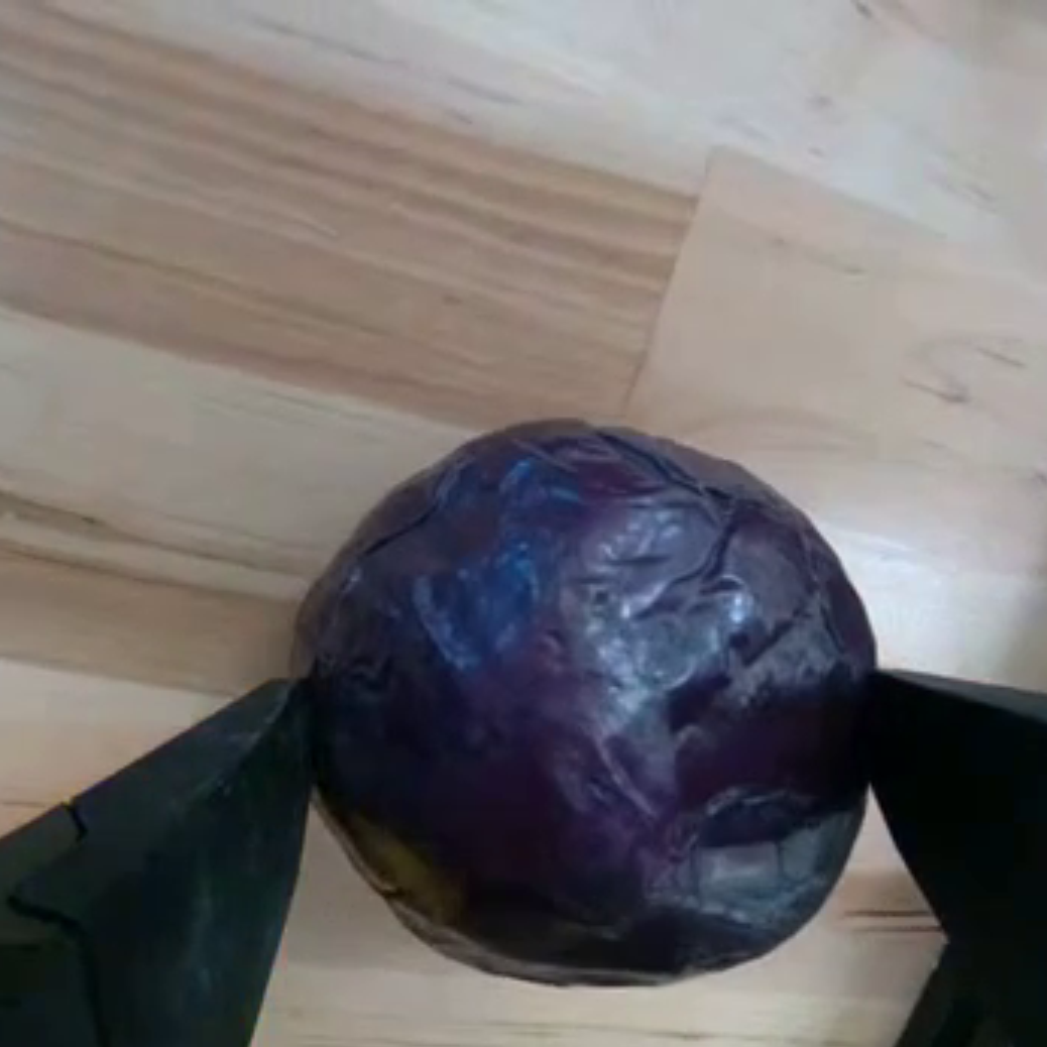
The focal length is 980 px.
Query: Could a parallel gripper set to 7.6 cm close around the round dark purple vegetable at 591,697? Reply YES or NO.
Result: YES
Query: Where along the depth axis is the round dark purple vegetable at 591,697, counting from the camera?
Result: 9 cm
